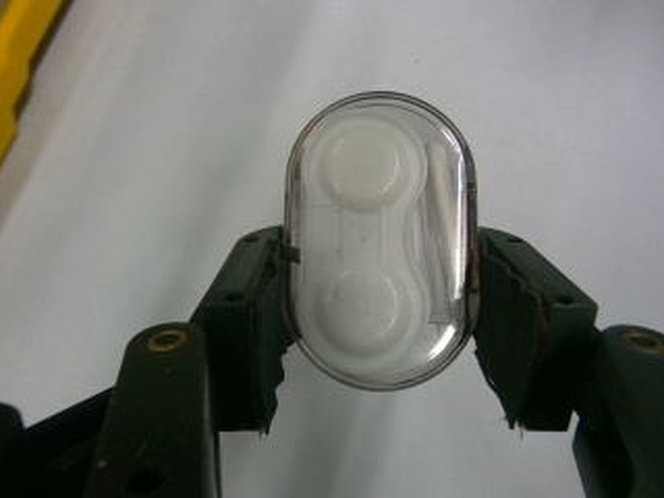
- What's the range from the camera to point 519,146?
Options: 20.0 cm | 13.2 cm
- 20.0 cm
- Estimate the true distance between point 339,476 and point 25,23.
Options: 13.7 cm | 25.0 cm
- 25.0 cm
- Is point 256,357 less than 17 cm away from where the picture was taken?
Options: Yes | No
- Yes
